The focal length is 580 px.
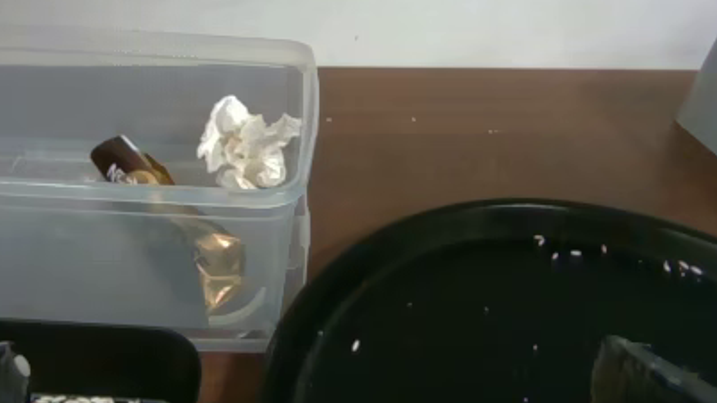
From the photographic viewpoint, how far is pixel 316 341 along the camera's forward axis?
1.031 feet

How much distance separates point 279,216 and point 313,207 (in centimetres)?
17.1

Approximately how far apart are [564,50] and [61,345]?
59.8cm

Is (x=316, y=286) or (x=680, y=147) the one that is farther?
(x=680, y=147)

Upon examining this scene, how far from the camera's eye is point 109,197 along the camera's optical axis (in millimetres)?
236

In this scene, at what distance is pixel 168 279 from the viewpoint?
272 millimetres

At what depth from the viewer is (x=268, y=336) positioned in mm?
307

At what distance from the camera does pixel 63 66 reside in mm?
394

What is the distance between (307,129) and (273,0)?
330 mm

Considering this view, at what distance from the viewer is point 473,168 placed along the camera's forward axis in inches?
19.12

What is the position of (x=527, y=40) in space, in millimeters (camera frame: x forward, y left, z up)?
(650, -186, 180)

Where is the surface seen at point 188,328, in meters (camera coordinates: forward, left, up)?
(0.292, 0.087, -0.064)

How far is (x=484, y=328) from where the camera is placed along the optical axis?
339 millimetres

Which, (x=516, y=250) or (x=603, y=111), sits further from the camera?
(x=603, y=111)

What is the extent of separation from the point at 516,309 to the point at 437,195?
12.1 cm

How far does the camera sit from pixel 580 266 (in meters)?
0.391

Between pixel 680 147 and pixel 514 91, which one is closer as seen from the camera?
pixel 680 147

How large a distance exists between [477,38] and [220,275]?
0.467 meters

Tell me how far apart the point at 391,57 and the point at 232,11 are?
0.178m

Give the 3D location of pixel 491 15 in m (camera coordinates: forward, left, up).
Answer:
(0.626, -0.142, 0.202)

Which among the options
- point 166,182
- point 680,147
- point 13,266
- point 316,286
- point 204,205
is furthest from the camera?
point 680,147

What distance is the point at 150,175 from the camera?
37.6 centimetres

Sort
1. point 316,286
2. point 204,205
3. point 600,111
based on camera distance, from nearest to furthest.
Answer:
point 204,205 < point 316,286 < point 600,111
